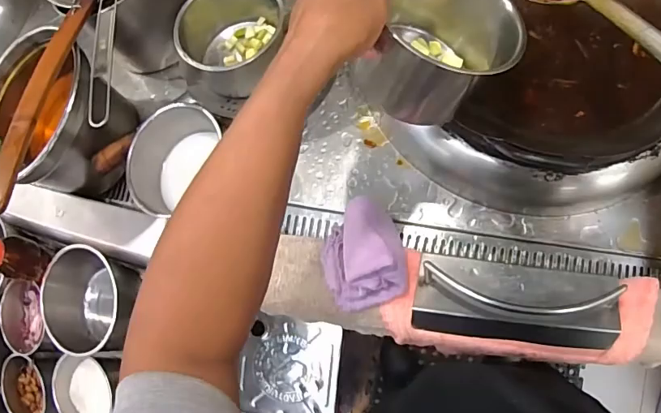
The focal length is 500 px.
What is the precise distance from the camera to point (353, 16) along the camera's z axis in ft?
1.137

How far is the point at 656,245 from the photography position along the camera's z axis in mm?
607

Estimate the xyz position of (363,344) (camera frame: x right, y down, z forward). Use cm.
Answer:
(7.8, 35.9, 127.3)

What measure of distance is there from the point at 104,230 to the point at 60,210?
0.099 m

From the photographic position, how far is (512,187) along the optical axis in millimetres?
664

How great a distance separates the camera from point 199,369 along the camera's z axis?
0.992 feet

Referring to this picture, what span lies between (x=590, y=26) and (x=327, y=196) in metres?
0.424

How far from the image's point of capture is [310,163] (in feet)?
2.363

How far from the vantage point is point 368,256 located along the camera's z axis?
55.0cm

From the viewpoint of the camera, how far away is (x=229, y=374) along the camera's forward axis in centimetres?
32.1

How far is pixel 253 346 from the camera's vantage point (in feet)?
3.419

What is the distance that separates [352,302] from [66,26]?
53.1 cm

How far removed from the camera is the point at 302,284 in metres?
0.620

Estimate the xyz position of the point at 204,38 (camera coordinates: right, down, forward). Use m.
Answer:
(-0.204, -0.252, 0.726)

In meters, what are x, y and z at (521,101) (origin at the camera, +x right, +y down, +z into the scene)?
(0.226, -0.127, 0.559)
